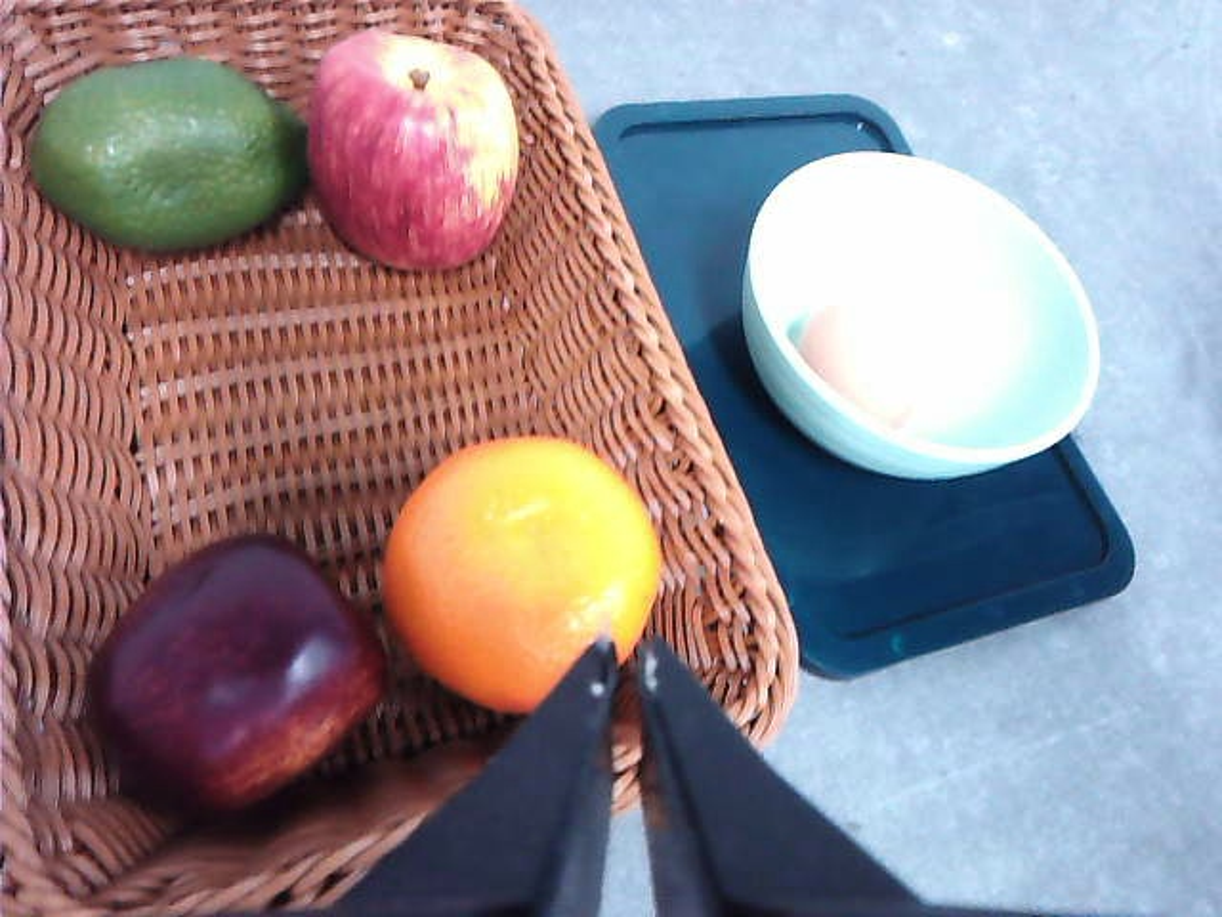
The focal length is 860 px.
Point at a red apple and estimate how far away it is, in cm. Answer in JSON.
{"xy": [413, 125], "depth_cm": 27.1}
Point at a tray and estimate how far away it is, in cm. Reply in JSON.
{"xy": [898, 568], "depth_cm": 33.1}
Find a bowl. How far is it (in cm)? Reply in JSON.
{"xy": [888, 247], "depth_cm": 37.5}
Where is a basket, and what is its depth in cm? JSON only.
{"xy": [270, 381], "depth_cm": 29.3}
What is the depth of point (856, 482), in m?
0.35
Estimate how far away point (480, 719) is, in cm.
26.1
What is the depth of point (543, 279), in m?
0.31
